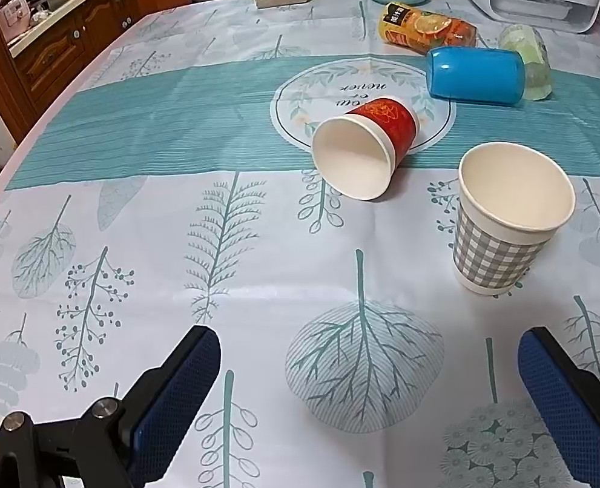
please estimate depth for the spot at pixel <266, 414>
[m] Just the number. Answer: 0.214
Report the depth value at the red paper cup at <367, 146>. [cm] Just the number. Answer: 26.9
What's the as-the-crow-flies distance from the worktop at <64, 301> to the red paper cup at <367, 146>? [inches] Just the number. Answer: 11.4
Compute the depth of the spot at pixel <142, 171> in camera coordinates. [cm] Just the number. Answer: 36.4
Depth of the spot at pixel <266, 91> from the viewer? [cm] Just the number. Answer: 41.7
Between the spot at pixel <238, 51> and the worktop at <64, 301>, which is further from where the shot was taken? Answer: spot at pixel <238, 51>
